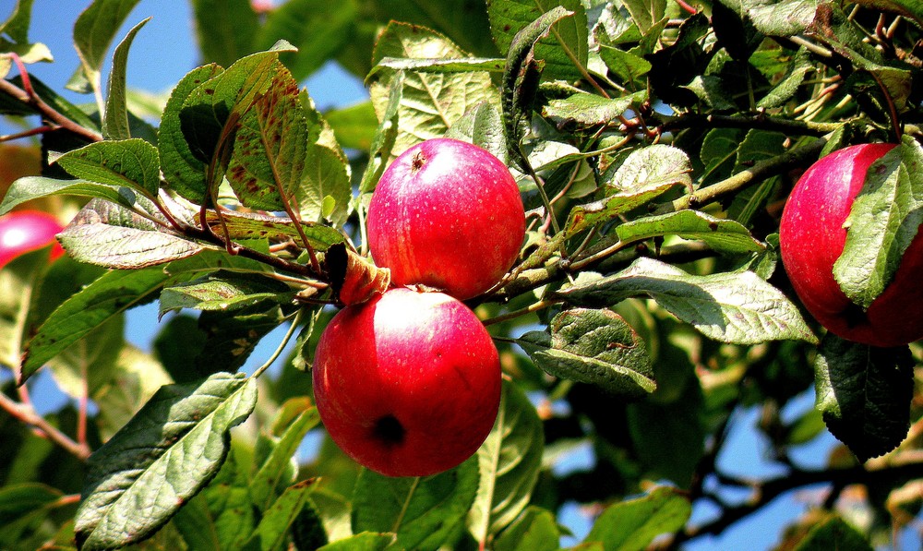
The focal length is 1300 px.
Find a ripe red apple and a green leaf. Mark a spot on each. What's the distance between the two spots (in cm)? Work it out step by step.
Ripe red apple: at (407, 381), depth ≈ 46.7 cm
Green leaf: at (703, 301), depth ≈ 47.9 cm
Difference in the image plane ≈ 11.3 cm
Depth difference = 47.9 - 46.7 = 1.2 cm
Straight-line distance = √(difference in the image plane² + depth difference²) = √(11.3² + 1.2²) = 11.4 cm
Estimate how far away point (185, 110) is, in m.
0.48
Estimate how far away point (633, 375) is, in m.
0.47
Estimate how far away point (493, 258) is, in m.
0.50
